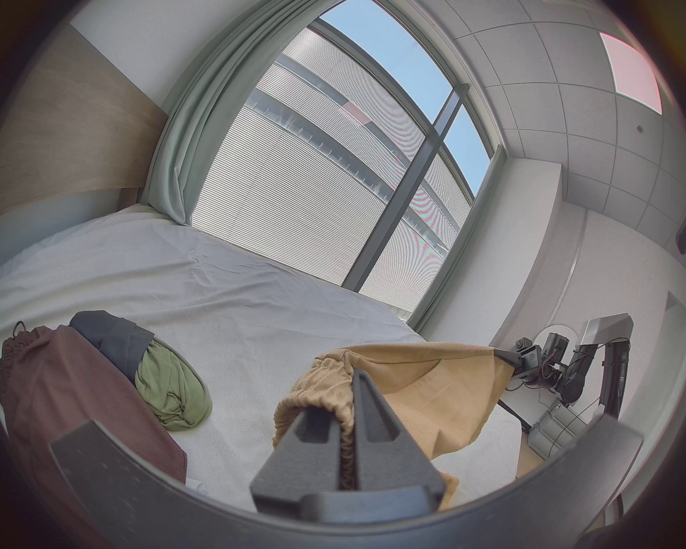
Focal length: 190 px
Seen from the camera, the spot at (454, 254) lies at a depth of 185.7 centimetres.
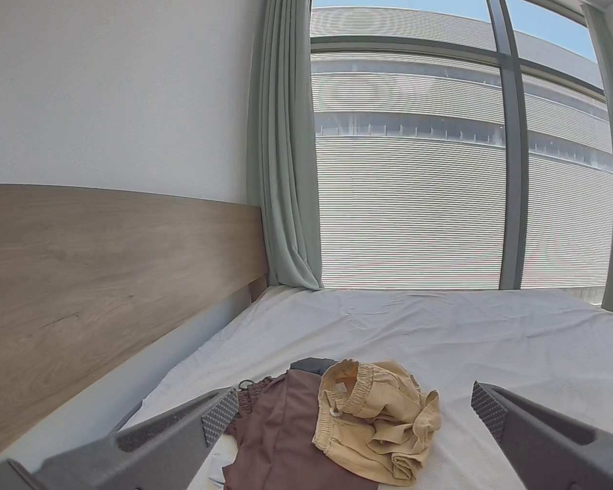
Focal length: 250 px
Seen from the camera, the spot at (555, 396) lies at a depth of 35.3 centimetres.
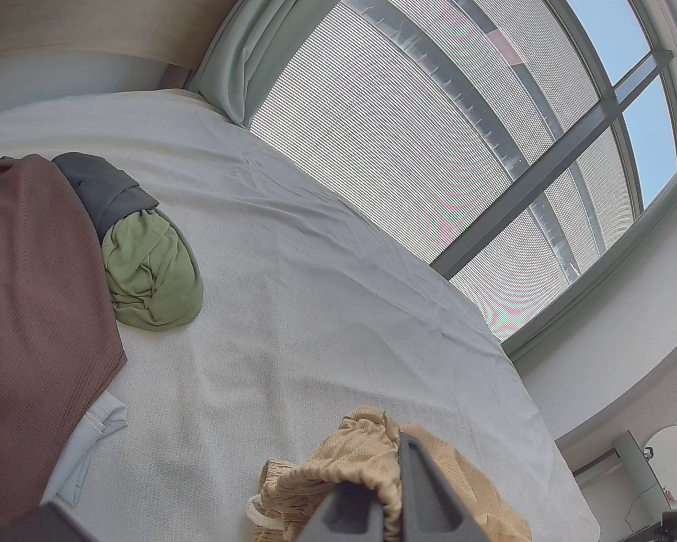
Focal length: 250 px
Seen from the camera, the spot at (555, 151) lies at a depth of 104.5 centimetres.
